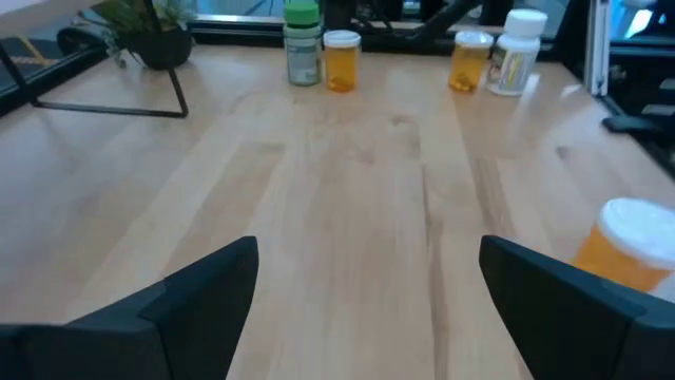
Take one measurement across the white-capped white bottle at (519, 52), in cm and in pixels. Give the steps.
Real size ≈ 4.9 cm
Edge pixels: (496, 44), (535, 58)
Size in pixels = sqrt((535 - 496)^2 + (58 - 44)^2) = 41 px
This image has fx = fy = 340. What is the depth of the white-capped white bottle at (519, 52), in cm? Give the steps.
Depth = focal length * real size / size in pixels = 340 * 4.9 / 41 = 40.6 cm
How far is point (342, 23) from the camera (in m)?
0.547
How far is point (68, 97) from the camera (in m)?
0.439
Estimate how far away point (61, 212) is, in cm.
28.2
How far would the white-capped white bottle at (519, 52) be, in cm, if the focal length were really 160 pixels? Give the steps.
Depth = focal length * real size / size in pixels = 160 * 4.9 / 41 = 19.1 cm
